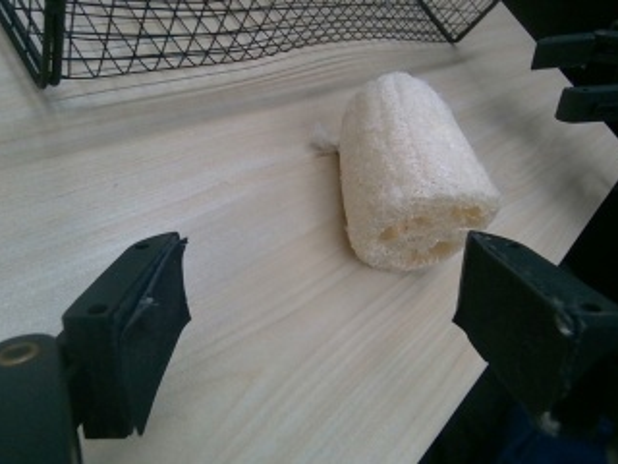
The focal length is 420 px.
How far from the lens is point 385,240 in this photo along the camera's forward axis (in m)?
0.19

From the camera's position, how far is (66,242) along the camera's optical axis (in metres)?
0.14

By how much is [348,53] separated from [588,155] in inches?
12.04

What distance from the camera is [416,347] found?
207 millimetres

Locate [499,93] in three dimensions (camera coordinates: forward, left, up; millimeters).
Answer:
(405, -178, 130)

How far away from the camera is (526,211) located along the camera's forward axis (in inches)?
12.85

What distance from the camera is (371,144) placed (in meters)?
0.19

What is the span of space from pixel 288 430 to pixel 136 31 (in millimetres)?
196

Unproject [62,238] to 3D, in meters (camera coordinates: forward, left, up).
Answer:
(0.143, 0.087, -0.002)

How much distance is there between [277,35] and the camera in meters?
0.26

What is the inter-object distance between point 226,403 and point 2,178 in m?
0.11

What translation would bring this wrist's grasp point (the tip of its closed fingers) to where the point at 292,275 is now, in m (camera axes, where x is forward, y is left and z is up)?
(0.073, 0.010, -0.012)

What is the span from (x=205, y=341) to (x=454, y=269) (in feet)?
0.51

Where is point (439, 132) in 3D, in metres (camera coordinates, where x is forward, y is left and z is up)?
(0.189, -0.057, 0.044)

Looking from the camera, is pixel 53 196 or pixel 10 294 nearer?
pixel 10 294

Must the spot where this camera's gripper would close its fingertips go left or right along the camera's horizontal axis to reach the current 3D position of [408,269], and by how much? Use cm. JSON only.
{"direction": "right", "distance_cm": 4.8}

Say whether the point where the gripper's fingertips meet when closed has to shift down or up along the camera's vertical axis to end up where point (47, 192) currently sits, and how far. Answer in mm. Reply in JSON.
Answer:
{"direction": "up", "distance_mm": 22}

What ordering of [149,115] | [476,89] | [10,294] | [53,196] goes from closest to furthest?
[10,294]
[53,196]
[149,115]
[476,89]

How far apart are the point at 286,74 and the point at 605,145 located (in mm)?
426

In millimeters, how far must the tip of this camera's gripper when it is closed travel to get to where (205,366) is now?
67

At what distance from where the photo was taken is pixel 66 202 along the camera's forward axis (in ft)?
0.49

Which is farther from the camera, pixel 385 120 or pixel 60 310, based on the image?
pixel 385 120

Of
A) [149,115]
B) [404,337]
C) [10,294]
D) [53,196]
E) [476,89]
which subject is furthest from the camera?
[476,89]

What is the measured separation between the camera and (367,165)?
185 millimetres

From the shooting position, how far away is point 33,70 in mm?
162
